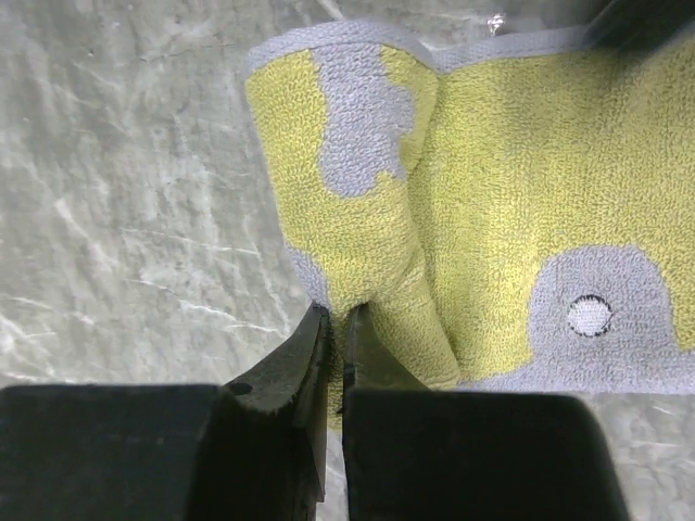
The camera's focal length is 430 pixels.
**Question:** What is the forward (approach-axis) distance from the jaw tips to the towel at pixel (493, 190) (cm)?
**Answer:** around 2.9 cm

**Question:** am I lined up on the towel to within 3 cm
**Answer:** no

